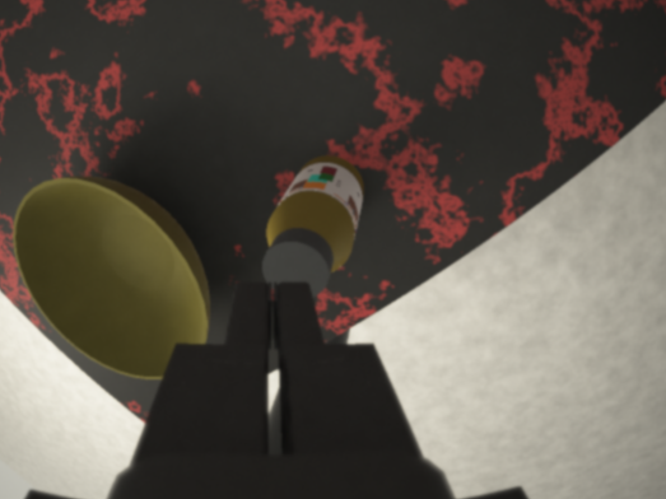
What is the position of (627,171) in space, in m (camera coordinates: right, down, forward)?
(0.695, -0.175, 0.797)

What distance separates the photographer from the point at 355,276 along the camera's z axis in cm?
29.7

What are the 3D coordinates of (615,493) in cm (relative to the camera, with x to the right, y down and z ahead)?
(138.0, 111.0, 141.4)

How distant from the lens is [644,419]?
1.162 metres

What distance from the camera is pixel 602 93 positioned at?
207 millimetres

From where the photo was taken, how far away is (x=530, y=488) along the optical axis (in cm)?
143.1

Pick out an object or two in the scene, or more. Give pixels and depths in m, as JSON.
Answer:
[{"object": "bowl", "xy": [111, 273], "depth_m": 0.328}, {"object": "bottle", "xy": [315, 224], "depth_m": 0.187}]

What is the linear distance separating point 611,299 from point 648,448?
915mm

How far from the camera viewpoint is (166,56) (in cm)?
23.4

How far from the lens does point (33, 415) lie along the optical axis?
6.315ft

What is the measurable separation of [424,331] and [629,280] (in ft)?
1.953

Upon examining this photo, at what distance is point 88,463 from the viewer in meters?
2.081

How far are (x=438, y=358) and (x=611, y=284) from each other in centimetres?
53.0

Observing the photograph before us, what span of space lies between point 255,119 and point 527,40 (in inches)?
6.85

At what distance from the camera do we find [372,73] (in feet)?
0.742
